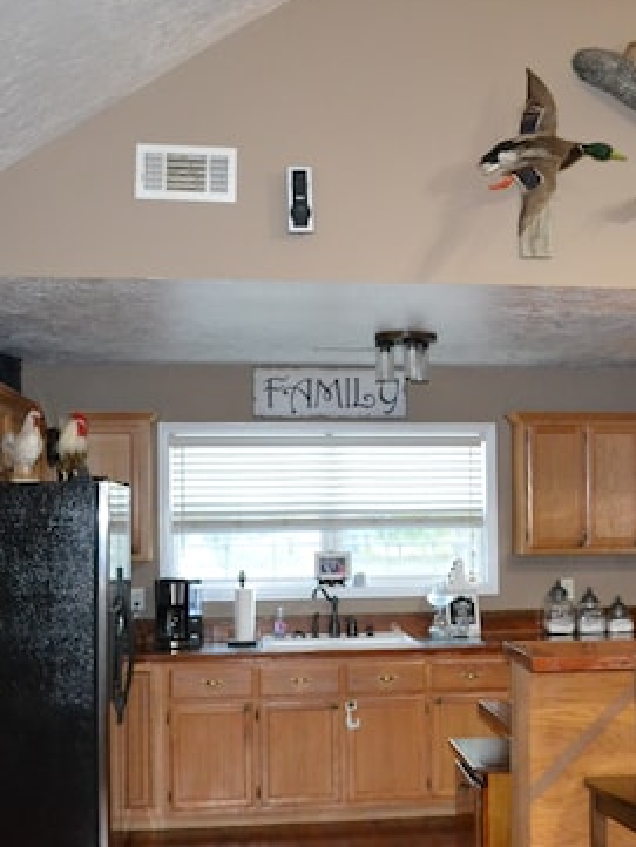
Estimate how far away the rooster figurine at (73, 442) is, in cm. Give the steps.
Edges: (70, 415), (73, 478)
True size: about 26.8 cm
Apparent size = sqrt((73 - 70)^2 + (478 - 415)^2) = 63 px
Focal length: about 1290 px
Distance = focal length * true size / apparent size = 1290 * 26.8 / 63 = 548.8 cm
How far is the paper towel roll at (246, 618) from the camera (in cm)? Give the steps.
Edges: (245, 586), (244, 644)
True size: about 29.5 cm
Apparent size = sqrt((245 - 244)^2 + (644 - 586)^2) = 58 px
Distance = focal length * true size / apparent size = 1290 * 29.5 / 58 = 656.1 cm
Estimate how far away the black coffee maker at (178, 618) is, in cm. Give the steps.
Edges: (176, 577), (178, 650)
True size: about 37.7 cm
Apparent size = sqrt((178 - 176)^2 + (650 - 577)^2) = 73 px
Distance = focal length * true size / apparent size = 1290 * 37.7 / 73 = 666.2 cm
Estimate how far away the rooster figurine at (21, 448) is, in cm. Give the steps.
Edges: (27, 410), (32, 478)
True size: about 27.1 cm
Apparent size = sqrt((32 - 27)^2 + (478 - 410)^2) = 68 px
Distance = focal length * true size / apparent size = 1290 * 27.1 / 68 = 514.1 cm
